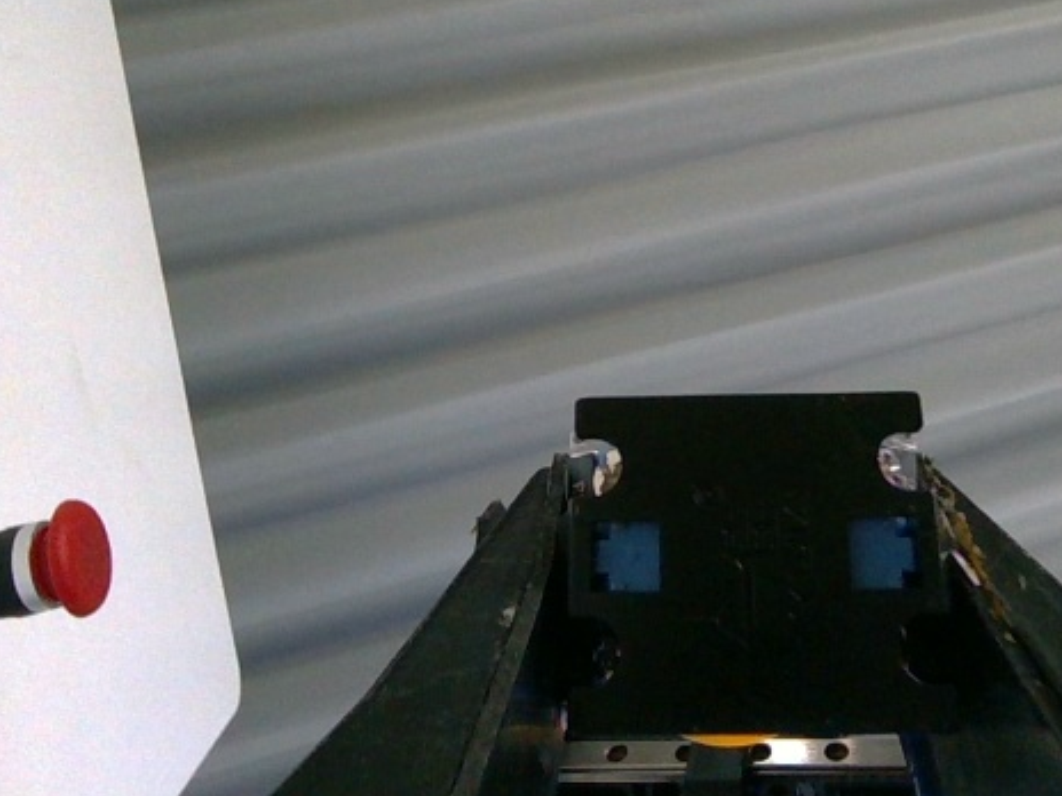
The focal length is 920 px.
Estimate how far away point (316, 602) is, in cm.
89.1
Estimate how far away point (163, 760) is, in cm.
50.4
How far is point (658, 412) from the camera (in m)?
0.086
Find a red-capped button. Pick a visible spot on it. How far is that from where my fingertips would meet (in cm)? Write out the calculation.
Where the fingertips would meet: at (725, 507), depth ≈ 10.2 cm
Red-capped button: at (74, 547), depth ≈ 27.7 cm
Forward = object depth − fingertip depth = 27.7 − 10.2 = 17.5 cm
Right of the fingertips ≈ -18.3 cm
Down from the fingertips ≈ 5.0 cm
Total distance = √(forward² + right² + down²) = √(17.5² + (-18.3)² + 5.0²) = 25.8 cm
